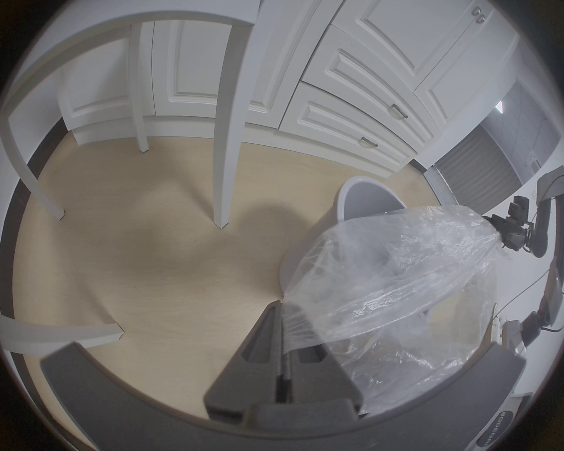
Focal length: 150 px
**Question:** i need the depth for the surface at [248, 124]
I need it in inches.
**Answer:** 17.3

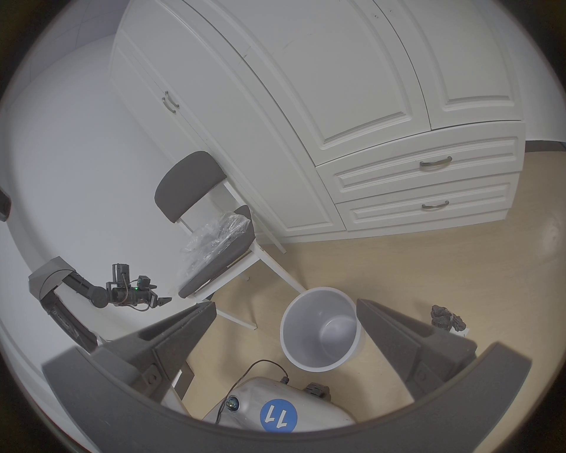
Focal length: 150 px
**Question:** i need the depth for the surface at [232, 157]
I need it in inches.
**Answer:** 25.1

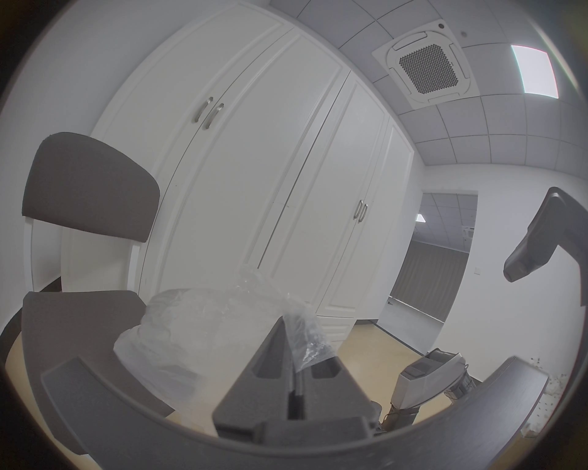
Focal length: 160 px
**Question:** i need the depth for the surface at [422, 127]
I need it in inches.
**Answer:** 61.8

